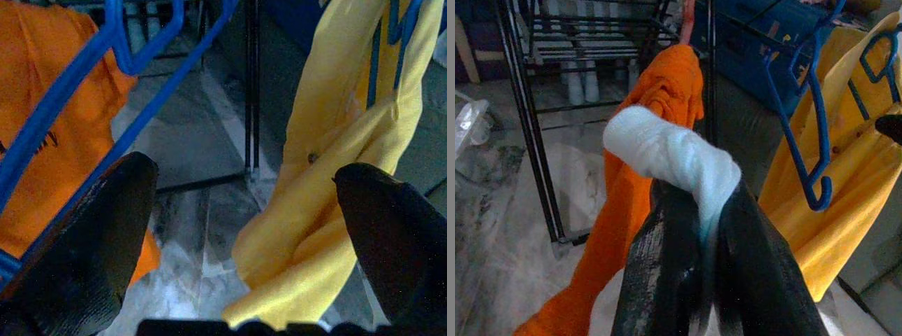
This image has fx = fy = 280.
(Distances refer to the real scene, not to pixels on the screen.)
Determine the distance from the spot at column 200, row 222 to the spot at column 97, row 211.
roughly 80.6 cm
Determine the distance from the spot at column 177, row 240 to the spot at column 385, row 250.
roughly 78.4 cm
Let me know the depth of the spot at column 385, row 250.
roughly 7.6 cm
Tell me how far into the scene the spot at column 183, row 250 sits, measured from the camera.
roughly 79.7 cm
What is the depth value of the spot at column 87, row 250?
roughly 6.0 cm
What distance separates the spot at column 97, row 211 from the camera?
roughly 6.6 cm
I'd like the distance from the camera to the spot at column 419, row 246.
roughly 6.4 cm
